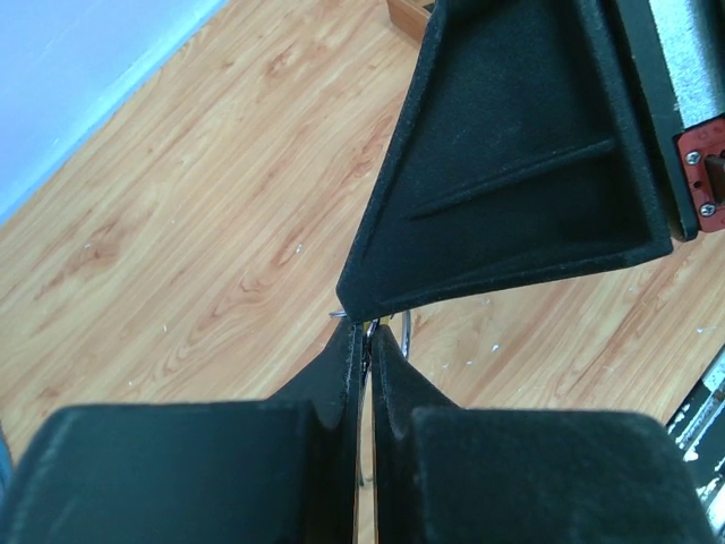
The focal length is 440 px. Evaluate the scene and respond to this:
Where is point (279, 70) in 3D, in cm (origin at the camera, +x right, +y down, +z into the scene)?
(-11.3, -25.7, 55.1)

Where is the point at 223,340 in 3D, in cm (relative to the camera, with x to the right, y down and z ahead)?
(-14.8, 6.5, 44.8)

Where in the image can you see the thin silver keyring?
[404,331]

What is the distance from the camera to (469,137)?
99mm

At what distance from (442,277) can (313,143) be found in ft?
1.396

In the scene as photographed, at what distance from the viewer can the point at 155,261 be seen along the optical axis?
0.497m

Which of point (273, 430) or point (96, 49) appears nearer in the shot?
point (273, 430)

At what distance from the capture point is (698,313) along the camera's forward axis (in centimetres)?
36.6

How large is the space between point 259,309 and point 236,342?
0.040 metres

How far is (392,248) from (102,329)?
0.478 metres

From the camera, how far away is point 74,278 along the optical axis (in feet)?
1.684

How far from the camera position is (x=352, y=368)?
0.328ft

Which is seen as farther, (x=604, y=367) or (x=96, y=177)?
(x=96, y=177)

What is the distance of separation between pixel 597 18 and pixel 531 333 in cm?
34.2

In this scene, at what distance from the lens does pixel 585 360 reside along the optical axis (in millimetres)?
373

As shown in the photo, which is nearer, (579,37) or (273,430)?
(273,430)

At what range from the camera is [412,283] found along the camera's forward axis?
0.118 m

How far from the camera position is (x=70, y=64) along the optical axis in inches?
21.49
